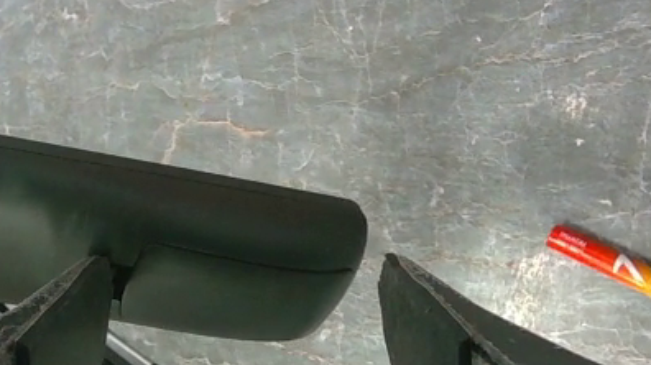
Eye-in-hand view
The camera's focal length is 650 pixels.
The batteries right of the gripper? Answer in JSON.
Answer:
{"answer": true}
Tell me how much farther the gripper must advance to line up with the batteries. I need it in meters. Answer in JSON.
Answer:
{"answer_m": 0.055}
